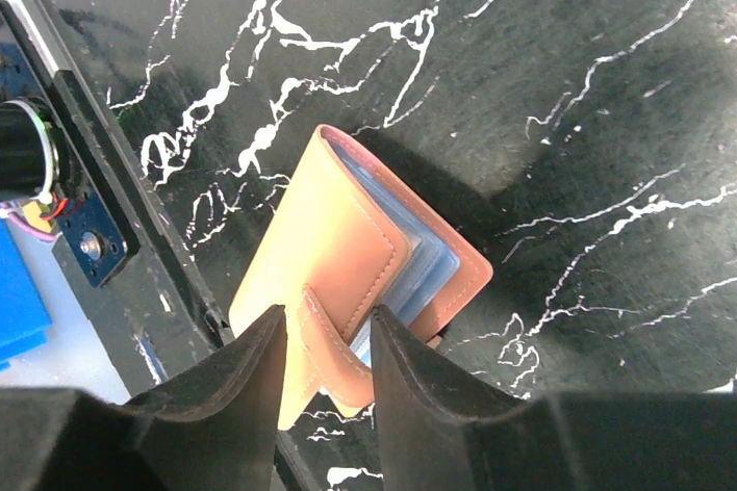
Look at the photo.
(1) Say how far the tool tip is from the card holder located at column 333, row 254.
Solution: 1.9 centimeters
